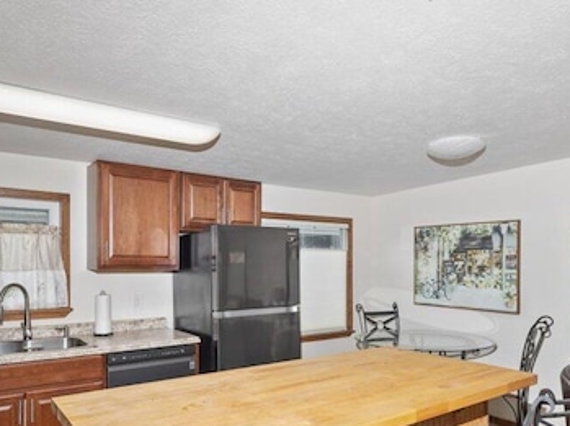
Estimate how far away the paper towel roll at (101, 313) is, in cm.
339.5
